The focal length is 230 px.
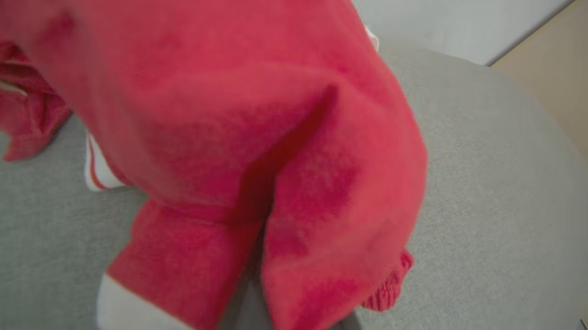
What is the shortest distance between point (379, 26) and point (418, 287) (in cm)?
59.2

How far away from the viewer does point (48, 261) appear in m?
0.103

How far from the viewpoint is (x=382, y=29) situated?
52.3cm

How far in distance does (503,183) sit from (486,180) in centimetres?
2.7

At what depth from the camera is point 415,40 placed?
561 mm

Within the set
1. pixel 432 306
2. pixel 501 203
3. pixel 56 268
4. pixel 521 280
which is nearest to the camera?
pixel 56 268

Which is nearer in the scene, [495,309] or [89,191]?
[89,191]

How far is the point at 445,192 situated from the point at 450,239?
3.8 centimetres

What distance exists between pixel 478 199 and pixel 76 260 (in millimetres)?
275

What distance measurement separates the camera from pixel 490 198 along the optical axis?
0.192m

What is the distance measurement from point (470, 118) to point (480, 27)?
55.2 centimetres

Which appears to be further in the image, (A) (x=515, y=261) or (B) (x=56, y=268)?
(A) (x=515, y=261)

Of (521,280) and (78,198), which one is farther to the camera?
(521,280)

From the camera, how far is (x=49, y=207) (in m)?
0.111

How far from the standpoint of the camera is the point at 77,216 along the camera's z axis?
111mm

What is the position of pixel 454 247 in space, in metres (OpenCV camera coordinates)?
(0.114, 0.045, 0.155)

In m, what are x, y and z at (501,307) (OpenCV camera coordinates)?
(0.146, 0.087, 0.149)

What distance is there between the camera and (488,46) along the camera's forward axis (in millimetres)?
616

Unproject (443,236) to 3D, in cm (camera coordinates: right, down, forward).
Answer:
(10.7, 3.8, 15.6)

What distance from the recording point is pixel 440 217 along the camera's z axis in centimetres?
16.2

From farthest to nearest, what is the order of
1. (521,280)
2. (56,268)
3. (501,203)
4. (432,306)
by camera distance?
(501,203), (521,280), (432,306), (56,268)

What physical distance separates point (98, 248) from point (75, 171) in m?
0.047

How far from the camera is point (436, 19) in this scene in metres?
0.527
